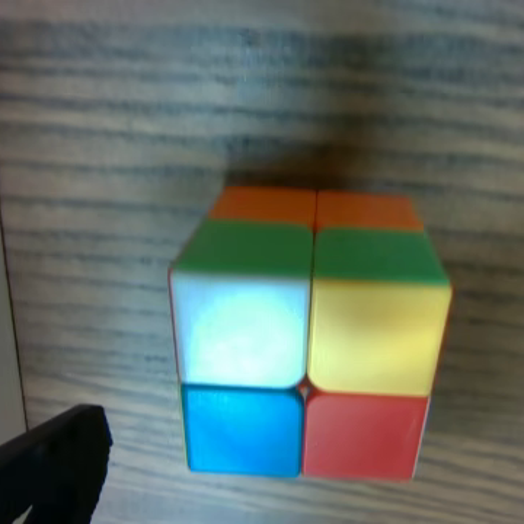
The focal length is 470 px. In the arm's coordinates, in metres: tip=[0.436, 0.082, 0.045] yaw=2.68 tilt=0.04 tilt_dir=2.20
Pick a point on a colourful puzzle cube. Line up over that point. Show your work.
Colourful puzzle cube: at (309, 281)
Going straight down, the gripper lands at: (325, 433)
Error right in the picture ≈ -0.004 m
Error up in the picture ≈ 0.034 m
Picture right, in the arm's axes = (cos(yaw), sin(yaw)) = (cos(2.68), sin(2.68)) = (-0.895, 0.445)
Picture up, in the arm's axes = (-sin(yaw), cos(yaw)) = (-0.445, -0.895)
Move = error right × picture right + error up × picture up = -0.004 × (-0.895, 0.445) + 0.034 × (-0.445, -0.895) = (-0.012, -0.032) m
New position = tip + move = (0.436, 0.082) + (-0.012, -0.032) = (0.424, 0.050) m
Distance to move = √((-0.012)² + (-0.032)²) = 0.034 m
Lined up to begin with (within 0.02 m)? 0.034 ≥ 0.02, so no
